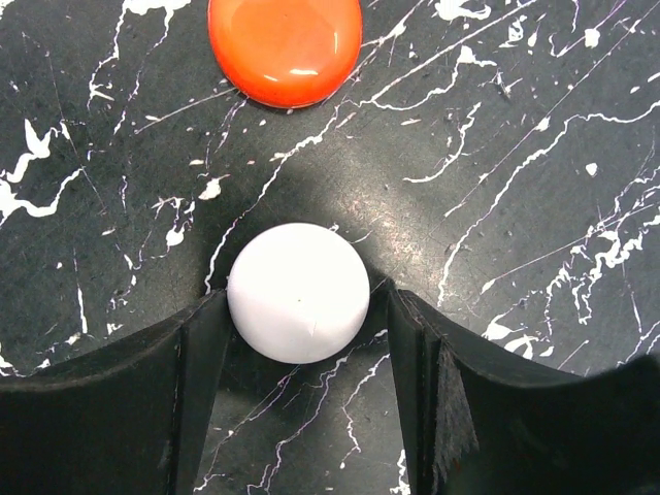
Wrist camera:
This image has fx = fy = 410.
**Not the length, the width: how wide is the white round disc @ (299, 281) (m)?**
0.048 metres

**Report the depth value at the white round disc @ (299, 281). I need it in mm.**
133 millimetres

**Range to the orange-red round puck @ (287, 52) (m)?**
0.124 metres

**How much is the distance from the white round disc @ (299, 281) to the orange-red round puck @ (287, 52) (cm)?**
7.1 centimetres

